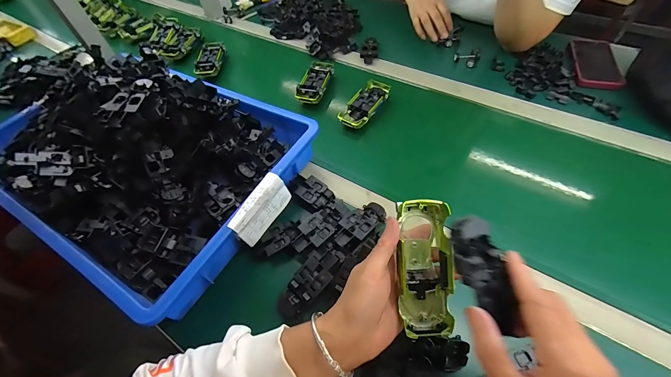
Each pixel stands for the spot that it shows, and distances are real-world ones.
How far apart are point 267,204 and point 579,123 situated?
1.962 feet

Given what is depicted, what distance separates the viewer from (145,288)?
1.309ft

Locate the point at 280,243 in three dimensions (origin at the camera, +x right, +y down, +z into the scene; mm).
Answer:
(-81, 81, 439)

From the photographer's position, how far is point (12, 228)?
1069 millimetres

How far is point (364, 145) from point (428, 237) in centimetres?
52.5

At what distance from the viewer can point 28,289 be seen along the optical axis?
3.829 ft

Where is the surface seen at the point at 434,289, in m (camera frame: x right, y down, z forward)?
(0.103, 0.105, 0.309)

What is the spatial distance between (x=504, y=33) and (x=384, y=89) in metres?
0.298

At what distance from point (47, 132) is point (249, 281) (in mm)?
433

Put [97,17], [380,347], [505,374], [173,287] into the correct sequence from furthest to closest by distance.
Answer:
[97,17], [173,287], [380,347], [505,374]

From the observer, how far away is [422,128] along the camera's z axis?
81.8 cm

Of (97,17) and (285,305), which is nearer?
(285,305)

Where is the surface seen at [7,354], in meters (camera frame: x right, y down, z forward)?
(-0.885, 0.447, 0.806)

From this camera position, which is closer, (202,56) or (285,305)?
(285,305)

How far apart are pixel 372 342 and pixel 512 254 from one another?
0.146 m

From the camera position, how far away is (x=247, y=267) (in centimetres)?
44.2

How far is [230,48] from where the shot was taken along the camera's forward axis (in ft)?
3.421

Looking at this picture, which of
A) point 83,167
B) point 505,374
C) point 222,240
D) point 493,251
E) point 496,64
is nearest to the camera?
point 505,374

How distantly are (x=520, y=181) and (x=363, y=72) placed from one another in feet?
1.403

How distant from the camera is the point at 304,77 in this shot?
2.192 ft

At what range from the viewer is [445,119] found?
0.805 metres

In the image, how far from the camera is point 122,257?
0.400 meters

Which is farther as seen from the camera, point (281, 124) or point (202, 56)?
point (202, 56)
